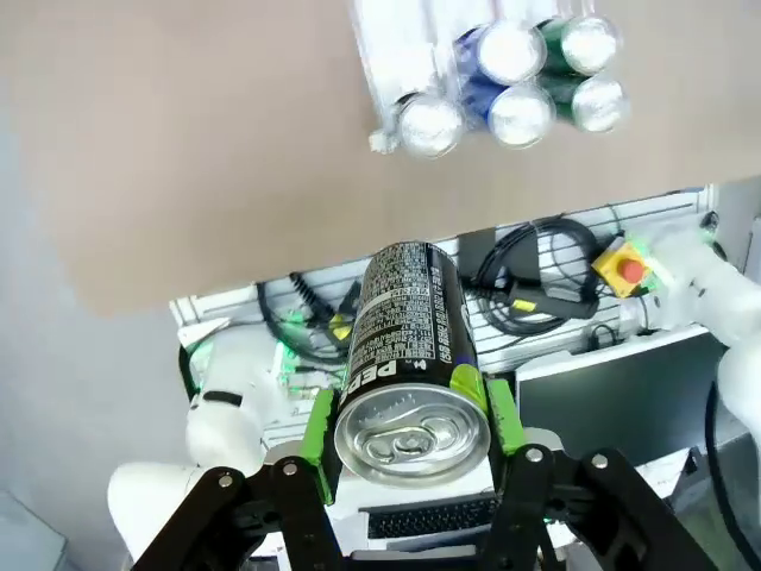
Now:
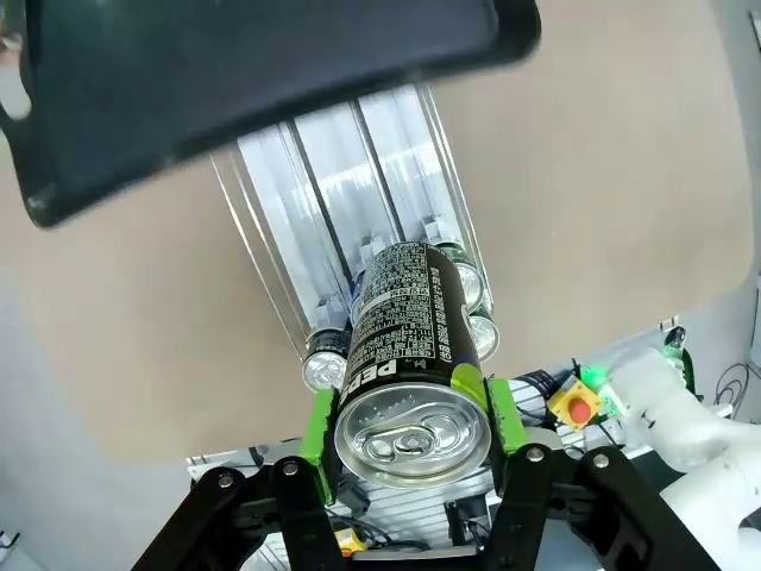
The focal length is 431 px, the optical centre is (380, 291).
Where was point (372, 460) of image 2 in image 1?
moved
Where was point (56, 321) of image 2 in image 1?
[51, 122]
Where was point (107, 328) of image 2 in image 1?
[116, 120]
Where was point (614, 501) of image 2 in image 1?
on the gripper
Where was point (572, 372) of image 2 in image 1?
[617, 236]
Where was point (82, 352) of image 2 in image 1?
[77, 158]
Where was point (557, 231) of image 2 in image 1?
[638, 59]
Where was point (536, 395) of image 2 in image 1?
[579, 258]
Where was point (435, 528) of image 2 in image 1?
hidden
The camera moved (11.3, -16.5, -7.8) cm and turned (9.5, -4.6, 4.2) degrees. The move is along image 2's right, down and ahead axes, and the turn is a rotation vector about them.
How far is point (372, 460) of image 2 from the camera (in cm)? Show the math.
In image 1: it moved, so can't triangulate
Estimated depth ≈ 12.7 cm
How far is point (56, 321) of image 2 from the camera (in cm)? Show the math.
In image 1: (51, 122)
Lens distortion: too large to triangulate
Estimated depth ≈ 55.5 cm
